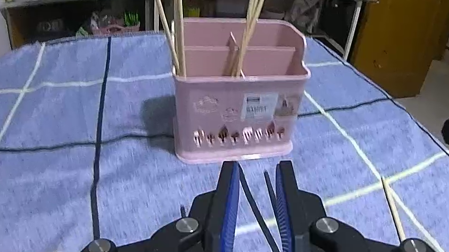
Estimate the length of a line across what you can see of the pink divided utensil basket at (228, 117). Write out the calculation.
Actual size: about 13.7 cm
Edge pixels: (175, 90), (303, 90)
Size in the image = 303 - 175 = 128 px
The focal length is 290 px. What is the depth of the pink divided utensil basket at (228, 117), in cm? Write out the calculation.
Depth = focal length * actual size / size in the image = 290 * 13.7 / 128 = 31.0 cm
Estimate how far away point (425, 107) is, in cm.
197.7
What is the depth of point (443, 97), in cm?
219.6
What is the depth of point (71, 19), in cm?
113.1
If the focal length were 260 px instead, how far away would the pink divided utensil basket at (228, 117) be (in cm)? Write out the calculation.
Depth = focal length * actual size / size in the image = 260 * 13.7 / 128 = 27.8 cm
